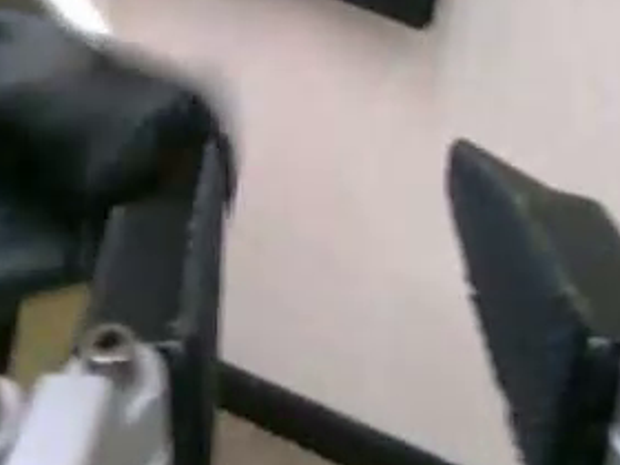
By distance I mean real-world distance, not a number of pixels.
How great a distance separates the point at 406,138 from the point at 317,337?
0.682ft

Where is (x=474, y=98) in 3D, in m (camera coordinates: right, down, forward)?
(0.128, -0.079, 0.570)

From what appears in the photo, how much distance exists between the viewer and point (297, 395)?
0.794m

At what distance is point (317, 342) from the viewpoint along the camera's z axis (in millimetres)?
748

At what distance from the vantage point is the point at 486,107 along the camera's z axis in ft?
1.871

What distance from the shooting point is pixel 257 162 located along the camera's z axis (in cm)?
67.1

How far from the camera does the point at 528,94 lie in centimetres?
55.4

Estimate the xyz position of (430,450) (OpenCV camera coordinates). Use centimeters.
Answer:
(12.2, 16.7, 75.9)

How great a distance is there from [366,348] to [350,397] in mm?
59

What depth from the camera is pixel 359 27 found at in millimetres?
577

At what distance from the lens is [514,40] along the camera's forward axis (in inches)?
21.21

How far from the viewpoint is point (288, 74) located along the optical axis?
61.7 cm

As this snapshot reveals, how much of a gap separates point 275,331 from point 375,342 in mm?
109

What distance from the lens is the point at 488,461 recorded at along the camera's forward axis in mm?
735

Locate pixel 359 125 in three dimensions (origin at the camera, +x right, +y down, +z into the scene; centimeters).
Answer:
(4.1, -6.9, 61.7)
